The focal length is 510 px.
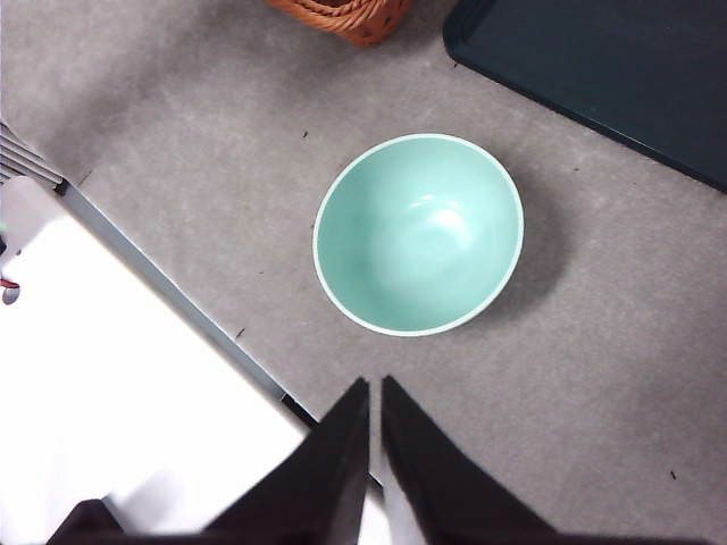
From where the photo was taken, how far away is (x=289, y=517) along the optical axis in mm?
69

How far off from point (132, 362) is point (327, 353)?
0.156 m

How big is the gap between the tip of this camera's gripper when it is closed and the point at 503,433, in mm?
196

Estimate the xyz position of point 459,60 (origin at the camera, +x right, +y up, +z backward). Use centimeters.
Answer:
(6.2, 15.1, -36.8)

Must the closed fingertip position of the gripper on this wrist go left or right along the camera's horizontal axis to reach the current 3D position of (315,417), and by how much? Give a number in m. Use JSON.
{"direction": "left", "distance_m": 0.038}

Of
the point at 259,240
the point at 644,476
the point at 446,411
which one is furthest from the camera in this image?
the point at 259,240

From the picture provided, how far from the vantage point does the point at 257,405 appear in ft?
1.129

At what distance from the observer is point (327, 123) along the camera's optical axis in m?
0.391

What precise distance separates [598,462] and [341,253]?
18.6 centimetres

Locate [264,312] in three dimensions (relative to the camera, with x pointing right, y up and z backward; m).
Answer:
(-0.077, -0.030, -0.362)

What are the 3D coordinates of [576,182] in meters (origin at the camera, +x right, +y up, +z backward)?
(0.127, 0.055, -0.320)

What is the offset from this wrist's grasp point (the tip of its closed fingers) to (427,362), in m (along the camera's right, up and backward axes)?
(0.033, -0.028, -0.195)

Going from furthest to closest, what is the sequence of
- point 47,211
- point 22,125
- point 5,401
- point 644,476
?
point 22,125, point 47,211, point 5,401, point 644,476

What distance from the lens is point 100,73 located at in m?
0.487

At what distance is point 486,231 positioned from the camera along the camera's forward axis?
1.032 feet

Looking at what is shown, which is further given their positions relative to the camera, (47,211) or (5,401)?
(47,211)

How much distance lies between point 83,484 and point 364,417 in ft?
1.175

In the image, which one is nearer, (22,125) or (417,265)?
(417,265)

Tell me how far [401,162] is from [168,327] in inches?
8.37

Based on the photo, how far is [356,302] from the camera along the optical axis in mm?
309

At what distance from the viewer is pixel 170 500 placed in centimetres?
34.3

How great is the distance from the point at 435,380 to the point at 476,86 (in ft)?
0.673

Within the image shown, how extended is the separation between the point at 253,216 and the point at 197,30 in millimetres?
203

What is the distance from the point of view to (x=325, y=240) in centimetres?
30.9

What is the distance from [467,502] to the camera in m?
0.072

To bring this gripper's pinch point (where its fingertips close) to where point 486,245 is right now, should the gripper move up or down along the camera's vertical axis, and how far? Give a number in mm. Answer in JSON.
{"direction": "up", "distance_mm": 45}
